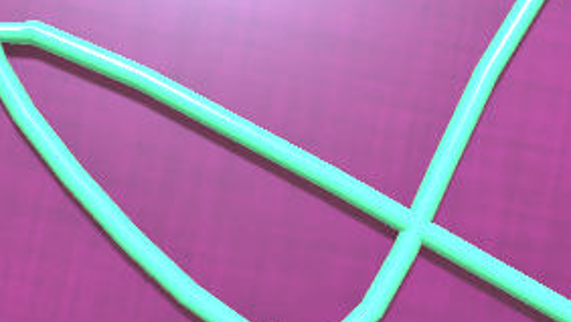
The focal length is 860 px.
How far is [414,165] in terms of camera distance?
0.374ft

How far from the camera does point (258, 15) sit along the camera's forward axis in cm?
11.5

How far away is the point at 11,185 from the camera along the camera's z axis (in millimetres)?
110

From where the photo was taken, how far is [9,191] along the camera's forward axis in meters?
0.11

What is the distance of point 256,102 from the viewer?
11.3 centimetres

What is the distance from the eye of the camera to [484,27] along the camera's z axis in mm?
117

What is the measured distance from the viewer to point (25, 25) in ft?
0.36
